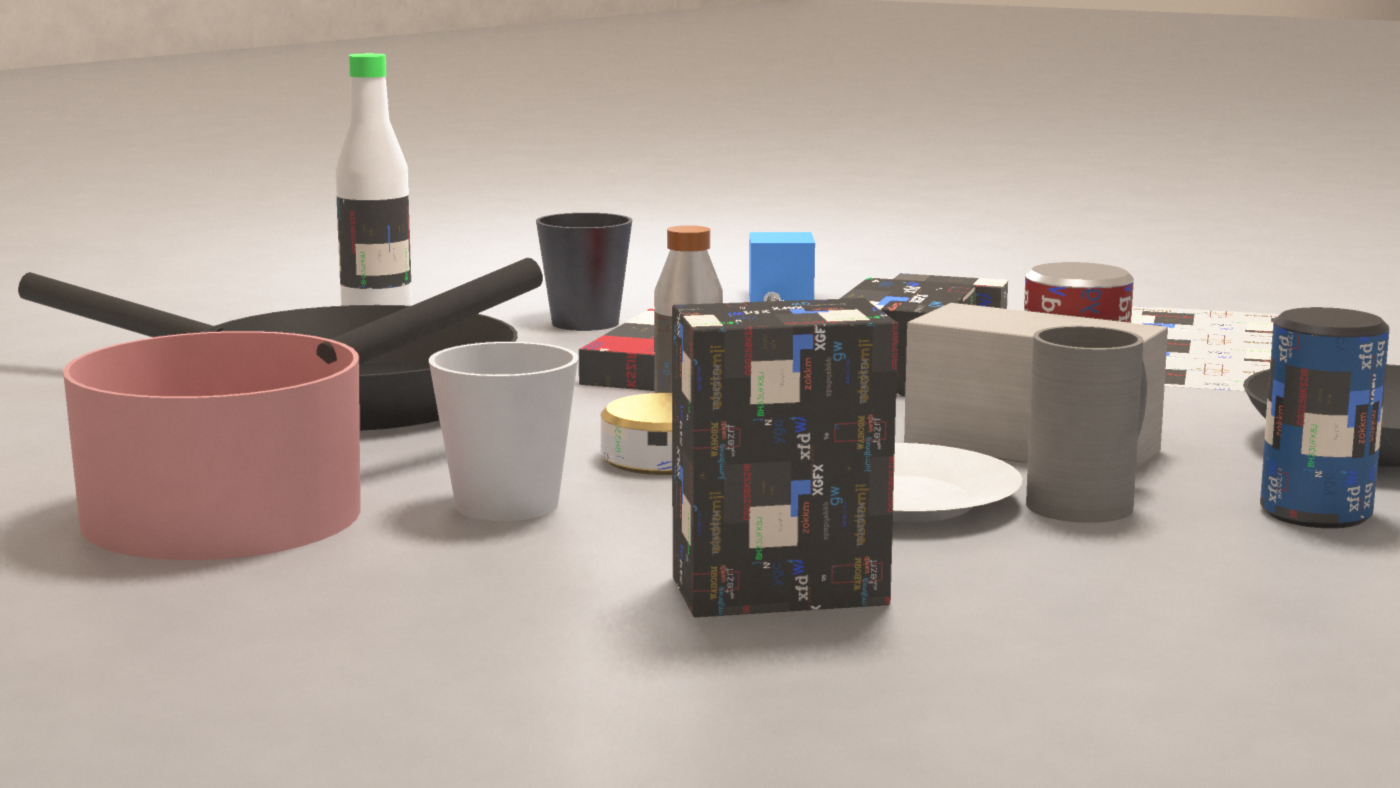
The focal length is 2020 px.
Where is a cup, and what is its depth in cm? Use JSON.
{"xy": [505, 425], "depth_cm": 118.6}
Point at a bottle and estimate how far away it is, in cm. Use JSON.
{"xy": [372, 196], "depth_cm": 167.1}
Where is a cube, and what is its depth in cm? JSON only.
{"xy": [781, 265], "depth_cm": 181.4}
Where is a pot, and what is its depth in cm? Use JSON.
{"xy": [238, 444], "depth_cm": 112.6}
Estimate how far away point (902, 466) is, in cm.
129.6
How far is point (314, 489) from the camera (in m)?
1.16
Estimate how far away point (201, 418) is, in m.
1.12
